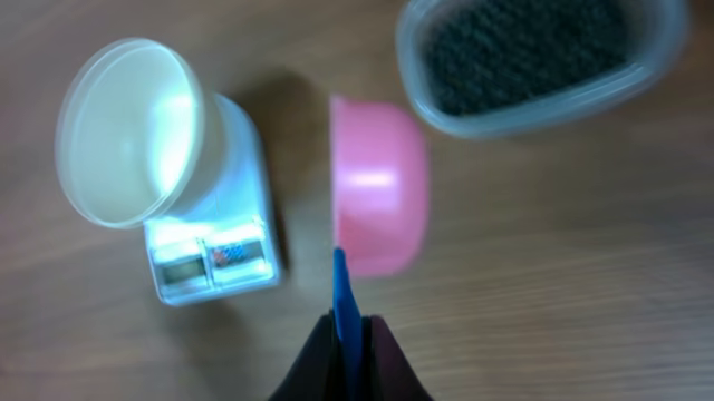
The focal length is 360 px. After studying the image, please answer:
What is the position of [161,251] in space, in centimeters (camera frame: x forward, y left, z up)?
(39.4, 21.0, -5.6)

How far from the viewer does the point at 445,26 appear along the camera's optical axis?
0.28m

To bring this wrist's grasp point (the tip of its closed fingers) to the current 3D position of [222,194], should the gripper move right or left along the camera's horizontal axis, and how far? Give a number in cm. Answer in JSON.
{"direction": "left", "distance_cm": 12.9}

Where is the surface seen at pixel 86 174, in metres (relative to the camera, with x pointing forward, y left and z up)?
(0.351, 0.261, 0.025)

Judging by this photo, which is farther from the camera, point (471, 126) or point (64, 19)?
point (64, 19)

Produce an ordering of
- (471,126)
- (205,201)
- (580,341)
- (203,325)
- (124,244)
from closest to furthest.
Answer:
1. (471,126)
2. (580,341)
3. (205,201)
4. (203,325)
5. (124,244)

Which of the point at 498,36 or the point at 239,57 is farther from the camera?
the point at 239,57

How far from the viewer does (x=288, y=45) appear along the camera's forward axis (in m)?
0.39

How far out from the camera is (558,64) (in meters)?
0.25

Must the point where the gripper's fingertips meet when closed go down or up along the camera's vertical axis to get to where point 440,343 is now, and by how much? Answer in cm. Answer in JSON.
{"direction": "down", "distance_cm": 8.7}

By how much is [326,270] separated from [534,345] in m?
0.19

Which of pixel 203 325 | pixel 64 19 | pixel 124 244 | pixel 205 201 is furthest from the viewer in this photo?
pixel 64 19

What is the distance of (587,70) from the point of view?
24.3cm

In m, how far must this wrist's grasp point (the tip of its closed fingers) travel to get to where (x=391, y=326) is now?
0.24

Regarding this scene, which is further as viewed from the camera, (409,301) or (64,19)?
(64,19)

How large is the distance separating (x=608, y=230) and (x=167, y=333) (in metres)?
0.45

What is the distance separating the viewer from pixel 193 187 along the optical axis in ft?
1.03

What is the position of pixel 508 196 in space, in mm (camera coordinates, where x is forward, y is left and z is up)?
(297, -127, 3)

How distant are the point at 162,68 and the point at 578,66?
350 mm

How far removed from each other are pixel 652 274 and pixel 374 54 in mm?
292

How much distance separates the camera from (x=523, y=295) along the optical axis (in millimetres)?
286

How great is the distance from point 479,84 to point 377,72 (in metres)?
0.12

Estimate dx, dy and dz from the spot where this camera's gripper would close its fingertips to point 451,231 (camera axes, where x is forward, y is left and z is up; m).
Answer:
(0.215, -0.084, 0.008)

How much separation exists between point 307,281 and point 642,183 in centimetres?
28.8

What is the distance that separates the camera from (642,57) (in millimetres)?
215

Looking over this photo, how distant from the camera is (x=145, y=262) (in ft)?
1.41

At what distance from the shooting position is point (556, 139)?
0.29m
